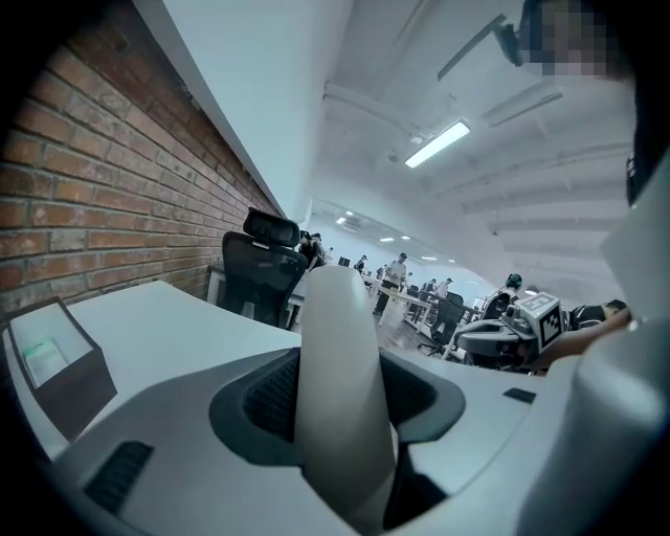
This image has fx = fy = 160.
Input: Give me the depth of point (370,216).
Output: Close to 130.3 inches.
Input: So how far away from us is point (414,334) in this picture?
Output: 127.1 inches.
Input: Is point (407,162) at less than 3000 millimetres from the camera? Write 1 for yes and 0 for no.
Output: 1
